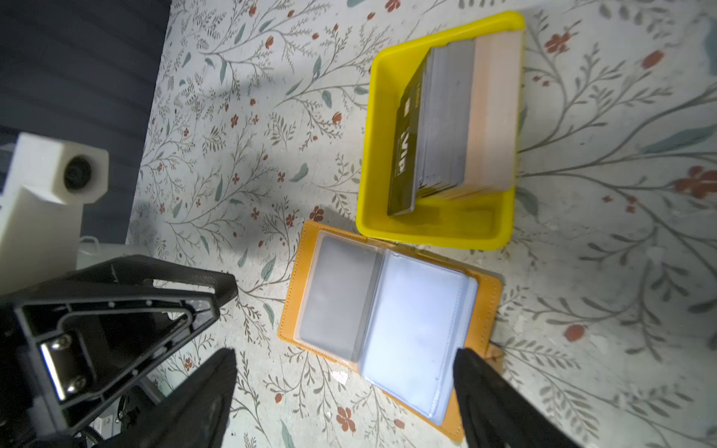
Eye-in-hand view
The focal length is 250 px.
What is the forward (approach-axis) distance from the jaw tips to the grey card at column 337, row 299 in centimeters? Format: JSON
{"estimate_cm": 10.4}

